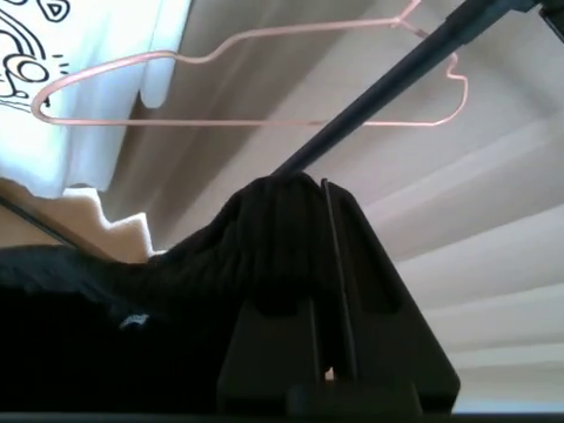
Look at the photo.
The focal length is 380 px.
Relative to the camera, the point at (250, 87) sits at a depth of 644 millimetres.
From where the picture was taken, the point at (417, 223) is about 702 millimetres away.
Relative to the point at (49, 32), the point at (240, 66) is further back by 213 millimetres.
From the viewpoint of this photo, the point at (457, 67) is 475 millimetres away.
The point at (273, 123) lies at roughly 622 millimetres from the camera.
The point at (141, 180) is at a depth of 965 millimetres.
